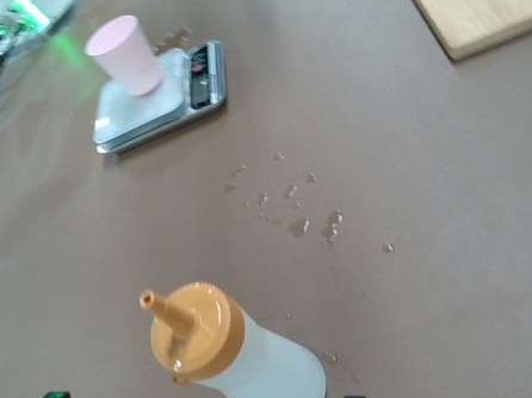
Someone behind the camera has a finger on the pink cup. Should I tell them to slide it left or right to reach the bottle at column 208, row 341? right
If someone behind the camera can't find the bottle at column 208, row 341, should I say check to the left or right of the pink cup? right
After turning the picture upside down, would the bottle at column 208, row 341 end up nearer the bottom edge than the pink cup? no
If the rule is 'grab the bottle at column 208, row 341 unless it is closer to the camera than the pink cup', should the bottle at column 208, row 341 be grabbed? no
